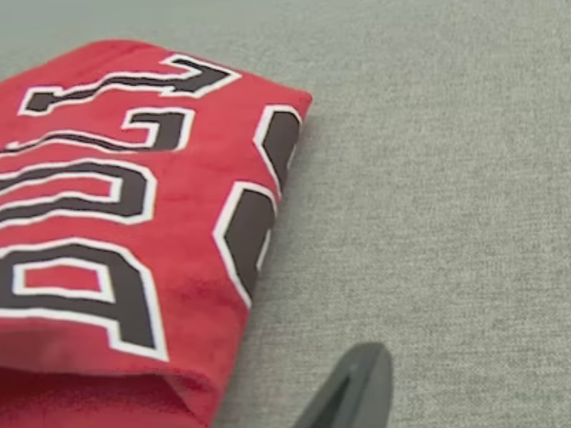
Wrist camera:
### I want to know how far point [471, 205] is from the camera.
About 216 mm

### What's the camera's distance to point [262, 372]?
About 192 mm

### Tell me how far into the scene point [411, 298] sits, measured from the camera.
About 194 mm

